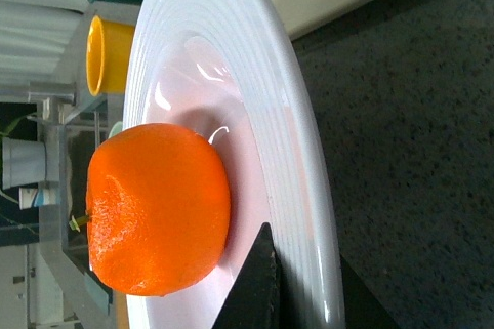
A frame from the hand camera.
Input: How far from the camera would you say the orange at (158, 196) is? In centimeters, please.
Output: 14.9 cm
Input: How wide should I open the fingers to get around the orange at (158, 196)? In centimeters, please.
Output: 5.7 cm
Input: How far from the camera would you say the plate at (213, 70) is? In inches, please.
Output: 6.3 in
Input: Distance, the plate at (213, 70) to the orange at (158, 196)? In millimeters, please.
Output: 53 mm
